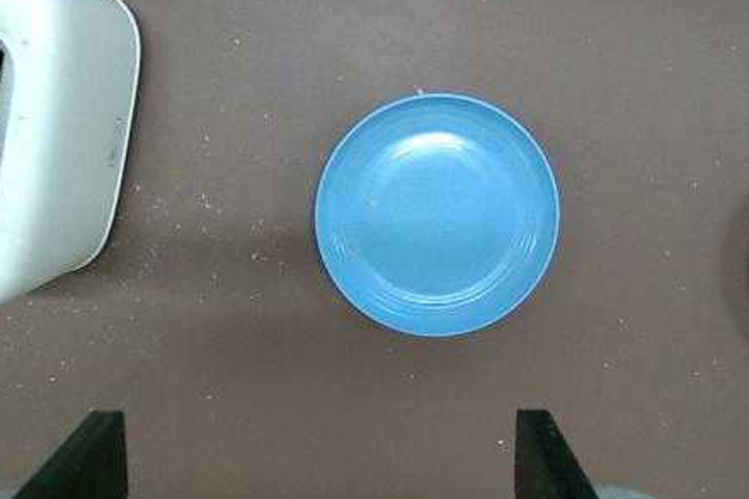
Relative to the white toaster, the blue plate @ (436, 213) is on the right in the image.
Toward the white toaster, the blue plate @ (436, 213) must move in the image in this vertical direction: up.
